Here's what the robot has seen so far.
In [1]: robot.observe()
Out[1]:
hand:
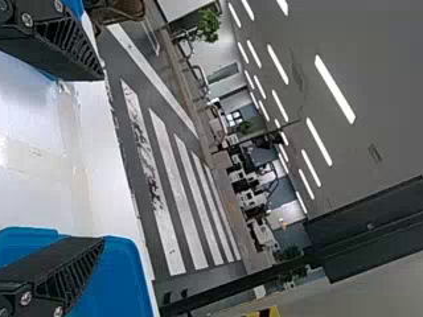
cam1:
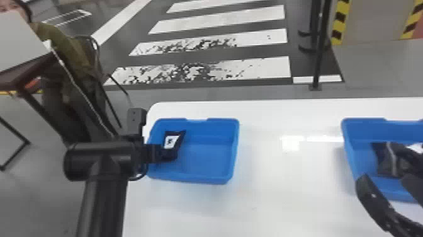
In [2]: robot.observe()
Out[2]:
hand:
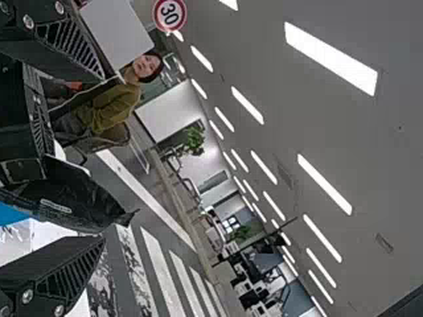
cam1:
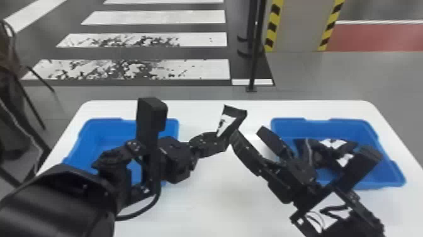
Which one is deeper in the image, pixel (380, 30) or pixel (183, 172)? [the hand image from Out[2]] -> pixel (183, 172)
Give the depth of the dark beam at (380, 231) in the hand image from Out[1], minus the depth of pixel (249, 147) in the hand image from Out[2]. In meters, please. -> -6.32m
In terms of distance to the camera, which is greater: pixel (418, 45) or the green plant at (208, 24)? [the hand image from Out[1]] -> the green plant at (208, 24)
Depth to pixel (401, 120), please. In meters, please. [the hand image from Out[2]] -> 2.48m
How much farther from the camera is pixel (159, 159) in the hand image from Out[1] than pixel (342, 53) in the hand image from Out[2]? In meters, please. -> 0.94m
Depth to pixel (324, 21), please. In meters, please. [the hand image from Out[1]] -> 3.97m
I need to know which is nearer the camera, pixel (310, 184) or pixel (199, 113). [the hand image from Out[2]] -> pixel (310, 184)
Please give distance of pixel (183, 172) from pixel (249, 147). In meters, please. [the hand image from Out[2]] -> 1.96m
